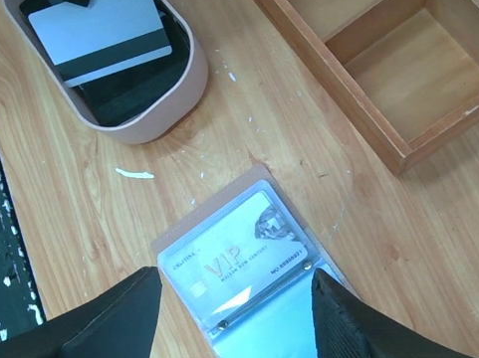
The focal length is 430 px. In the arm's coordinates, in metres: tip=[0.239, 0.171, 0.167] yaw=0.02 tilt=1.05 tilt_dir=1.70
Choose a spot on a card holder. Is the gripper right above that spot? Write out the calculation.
Card holder: at (241, 254)
Going straight down, the gripper lands at: (279, 288)
Gap right in the image ~ -0.026 m
Gap up in the image ~ 0.024 m
Image right, in the arm's axes = (cos(yaw), sin(yaw)) = (cos(0.02), sin(0.02)) = (1.000, 0.020)
Image up, in the arm's axes = (-sin(yaw), cos(yaw)) = (-0.020, 1.000)
Move = gap right * image right + gap up * image up = -0.026 * (1.000, 0.020) + 0.024 * (-0.020, 1.000) = (-0.026, 0.023) m
New position = tip + move = (0.239, 0.171) + (-0.026, 0.023) = (0.213, 0.194) m
Length of the move = sqrt((-0.026)**2 + 0.023**2) = 0.035 m
Lined up (within 0.02 m)? 0.035 >= 0.02, so no
